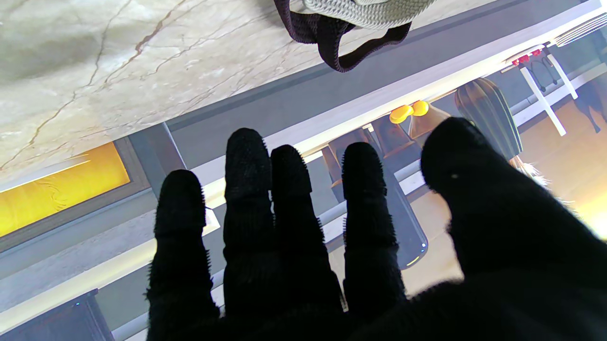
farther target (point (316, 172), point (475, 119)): point (475, 119)
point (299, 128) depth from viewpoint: 17.7 in
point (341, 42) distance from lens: 16.2 in
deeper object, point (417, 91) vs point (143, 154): point (417, 91)
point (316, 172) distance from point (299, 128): 3.2 in
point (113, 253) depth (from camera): 13.8 in
